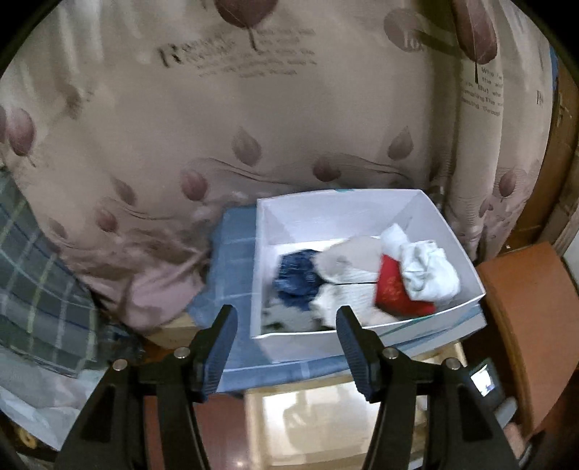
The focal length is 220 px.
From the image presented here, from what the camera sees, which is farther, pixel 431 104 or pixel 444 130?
pixel 444 130

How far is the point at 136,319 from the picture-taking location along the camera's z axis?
555 millimetres

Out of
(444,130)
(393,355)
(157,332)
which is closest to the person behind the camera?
(393,355)

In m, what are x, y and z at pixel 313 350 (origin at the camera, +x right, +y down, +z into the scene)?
(0.032, 0.123, 0.248)

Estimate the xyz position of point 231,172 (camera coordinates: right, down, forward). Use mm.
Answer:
(-115, -158, 433)

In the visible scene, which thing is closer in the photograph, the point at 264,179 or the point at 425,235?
the point at 425,235

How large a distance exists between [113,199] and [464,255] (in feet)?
2.172

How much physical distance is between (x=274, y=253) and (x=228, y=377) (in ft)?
0.767

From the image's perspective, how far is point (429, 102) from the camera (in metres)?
0.265

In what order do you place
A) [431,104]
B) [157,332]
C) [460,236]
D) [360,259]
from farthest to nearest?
1. [157,332]
2. [460,236]
3. [431,104]
4. [360,259]

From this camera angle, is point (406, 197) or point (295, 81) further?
point (406, 197)

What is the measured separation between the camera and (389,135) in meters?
0.331

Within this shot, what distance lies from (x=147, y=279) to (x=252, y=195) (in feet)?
1.438

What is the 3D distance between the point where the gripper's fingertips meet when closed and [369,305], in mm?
138

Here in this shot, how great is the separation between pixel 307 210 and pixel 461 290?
0.935 ft

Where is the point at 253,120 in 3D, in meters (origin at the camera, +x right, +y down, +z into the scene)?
(-0.054, -0.211, 0.318)

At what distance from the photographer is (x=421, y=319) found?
0.201m

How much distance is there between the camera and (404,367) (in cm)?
6.6

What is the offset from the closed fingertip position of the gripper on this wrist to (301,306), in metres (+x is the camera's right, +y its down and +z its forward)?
(0.017, 0.030, 0.113)

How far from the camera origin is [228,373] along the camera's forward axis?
0.910 ft

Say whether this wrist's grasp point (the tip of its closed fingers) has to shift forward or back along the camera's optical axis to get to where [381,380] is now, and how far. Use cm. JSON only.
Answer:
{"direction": "back", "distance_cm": 6.5}

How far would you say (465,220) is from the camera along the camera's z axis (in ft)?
1.230

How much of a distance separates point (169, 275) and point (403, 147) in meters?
0.680

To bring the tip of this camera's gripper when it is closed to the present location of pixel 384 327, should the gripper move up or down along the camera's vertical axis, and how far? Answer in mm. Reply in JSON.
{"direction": "down", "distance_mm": 47}

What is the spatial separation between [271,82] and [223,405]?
2.799ft

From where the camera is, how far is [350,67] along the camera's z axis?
0.231 meters

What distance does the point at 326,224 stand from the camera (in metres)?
0.396
